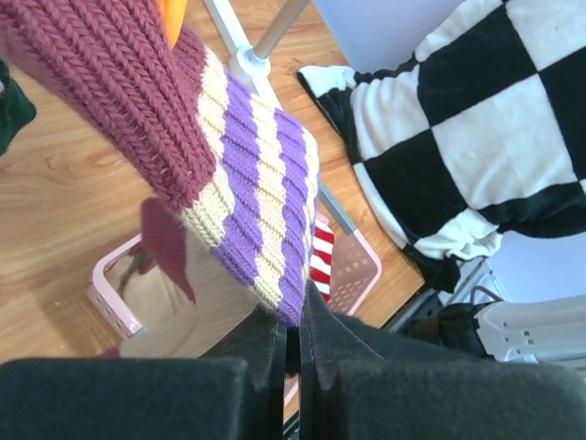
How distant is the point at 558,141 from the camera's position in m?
0.537

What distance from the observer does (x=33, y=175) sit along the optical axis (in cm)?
42.9

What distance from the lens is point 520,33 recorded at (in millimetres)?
547

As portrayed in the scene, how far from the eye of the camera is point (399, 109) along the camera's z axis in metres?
0.664

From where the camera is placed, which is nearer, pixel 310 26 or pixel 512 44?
pixel 512 44

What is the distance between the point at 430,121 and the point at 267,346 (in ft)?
1.984

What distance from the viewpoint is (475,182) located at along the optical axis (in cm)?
61.5

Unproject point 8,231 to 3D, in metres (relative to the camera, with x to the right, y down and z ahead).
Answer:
(-0.263, 0.011, 0.397)

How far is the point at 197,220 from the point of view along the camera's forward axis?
0.312 feet

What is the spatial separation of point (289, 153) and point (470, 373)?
100 millimetres

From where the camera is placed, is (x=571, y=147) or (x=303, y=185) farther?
(x=571, y=147)

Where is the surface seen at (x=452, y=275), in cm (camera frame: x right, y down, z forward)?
(26.9, 9.4, 71.7)

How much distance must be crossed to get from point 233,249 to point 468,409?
7.3 cm

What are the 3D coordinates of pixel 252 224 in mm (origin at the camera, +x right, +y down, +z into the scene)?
(-10, 1, 105)

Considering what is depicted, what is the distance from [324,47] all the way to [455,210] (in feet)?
1.298

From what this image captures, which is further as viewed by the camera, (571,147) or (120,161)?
(571,147)

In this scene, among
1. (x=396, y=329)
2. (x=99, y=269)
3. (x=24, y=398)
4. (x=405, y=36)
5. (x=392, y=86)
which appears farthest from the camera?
(x=405, y=36)

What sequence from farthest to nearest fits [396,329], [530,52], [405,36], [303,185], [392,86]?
[405,36] → [392,86] → [396,329] → [530,52] → [303,185]

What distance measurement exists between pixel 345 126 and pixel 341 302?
336mm

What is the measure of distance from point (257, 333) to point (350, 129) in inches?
26.29

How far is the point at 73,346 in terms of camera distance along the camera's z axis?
392mm

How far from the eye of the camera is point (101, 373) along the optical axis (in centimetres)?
3.3

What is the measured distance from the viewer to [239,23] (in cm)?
66.0
